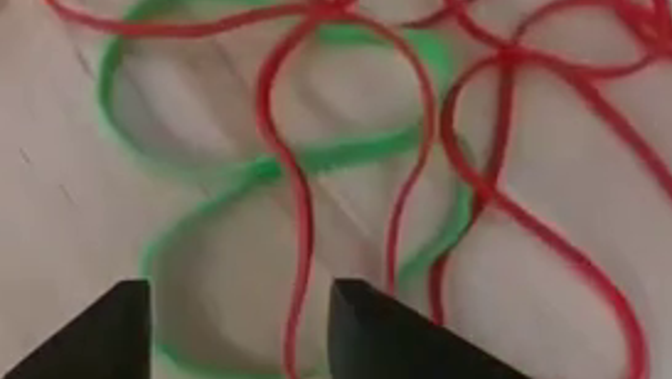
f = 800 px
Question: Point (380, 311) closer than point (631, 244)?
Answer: yes

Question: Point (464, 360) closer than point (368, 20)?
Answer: yes

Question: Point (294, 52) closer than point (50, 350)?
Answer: no

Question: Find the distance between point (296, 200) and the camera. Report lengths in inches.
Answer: It's about 6.4 inches away.

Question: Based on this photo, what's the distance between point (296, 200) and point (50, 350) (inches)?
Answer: Estimated: 3.5 inches.

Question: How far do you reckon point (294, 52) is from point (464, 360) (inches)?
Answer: Around 3.9 inches.

